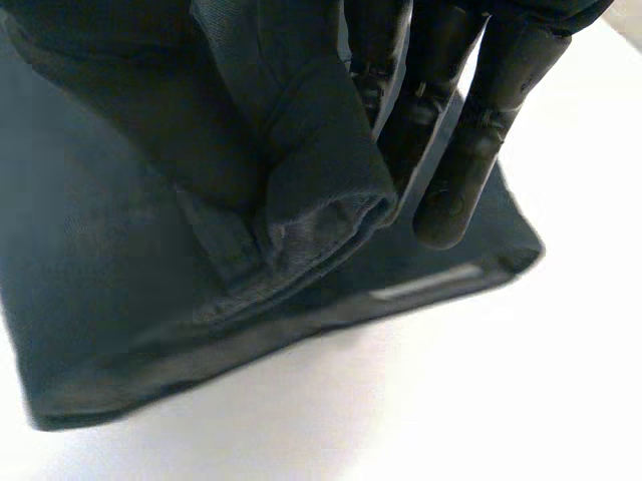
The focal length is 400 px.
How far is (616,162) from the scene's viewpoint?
0.350 m

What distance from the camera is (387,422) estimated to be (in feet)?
0.612

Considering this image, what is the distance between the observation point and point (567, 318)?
0.778 feet

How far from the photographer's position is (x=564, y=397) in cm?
21.0

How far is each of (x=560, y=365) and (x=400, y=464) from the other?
4.35 inches

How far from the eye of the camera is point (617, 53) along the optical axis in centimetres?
49.4

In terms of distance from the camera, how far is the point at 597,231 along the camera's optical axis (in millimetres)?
289

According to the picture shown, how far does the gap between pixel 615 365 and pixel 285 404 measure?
0.196 metres

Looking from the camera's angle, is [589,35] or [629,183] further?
[589,35]

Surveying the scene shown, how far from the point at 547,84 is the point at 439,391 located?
334 millimetres

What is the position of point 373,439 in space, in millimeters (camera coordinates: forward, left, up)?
(181, -26, -93)

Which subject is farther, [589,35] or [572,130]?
[589,35]

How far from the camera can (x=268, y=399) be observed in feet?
0.598

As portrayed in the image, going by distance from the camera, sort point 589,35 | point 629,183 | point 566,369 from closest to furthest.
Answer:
1. point 566,369
2. point 629,183
3. point 589,35

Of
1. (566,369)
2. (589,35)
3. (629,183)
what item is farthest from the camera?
(589,35)

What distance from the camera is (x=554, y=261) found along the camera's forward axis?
259mm

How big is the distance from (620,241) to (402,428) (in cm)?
23.1

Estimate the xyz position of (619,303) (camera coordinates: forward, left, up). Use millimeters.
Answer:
(257, -199, -43)

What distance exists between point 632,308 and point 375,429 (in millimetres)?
201

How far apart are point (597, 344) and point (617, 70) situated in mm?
398

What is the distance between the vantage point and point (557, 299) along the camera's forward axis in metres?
0.242

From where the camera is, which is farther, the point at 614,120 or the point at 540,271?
the point at 614,120

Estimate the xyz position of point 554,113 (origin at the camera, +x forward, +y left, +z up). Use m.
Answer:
(0.358, -0.216, 0.113)
